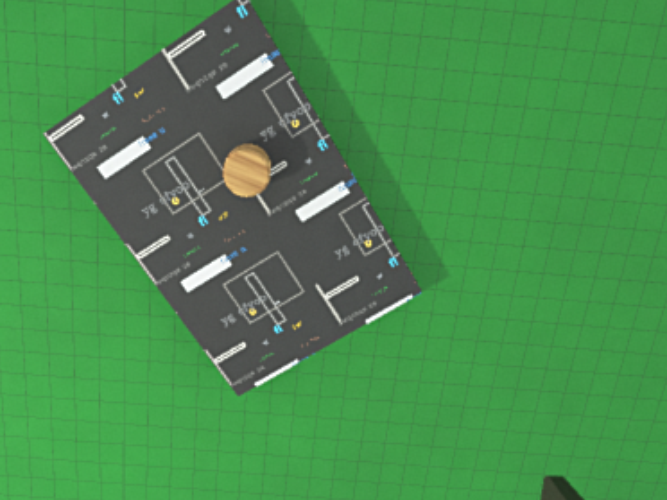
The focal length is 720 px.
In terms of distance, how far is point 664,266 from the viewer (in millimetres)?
438

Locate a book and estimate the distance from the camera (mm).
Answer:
(214,241), 398 mm

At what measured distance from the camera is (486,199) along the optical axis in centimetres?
41.9

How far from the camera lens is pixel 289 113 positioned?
1.249 ft

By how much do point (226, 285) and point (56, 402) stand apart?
142mm

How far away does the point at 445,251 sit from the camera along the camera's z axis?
1.399ft

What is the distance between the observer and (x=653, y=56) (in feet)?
1.32

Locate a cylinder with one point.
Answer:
(246, 171)

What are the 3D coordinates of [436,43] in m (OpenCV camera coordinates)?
(0.053, -0.107, 0.393)

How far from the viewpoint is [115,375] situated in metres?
0.43

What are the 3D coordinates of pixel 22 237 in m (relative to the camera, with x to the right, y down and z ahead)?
(-0.181, -0.007, 0.406)

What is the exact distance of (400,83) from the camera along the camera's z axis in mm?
397

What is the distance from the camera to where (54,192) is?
400mm
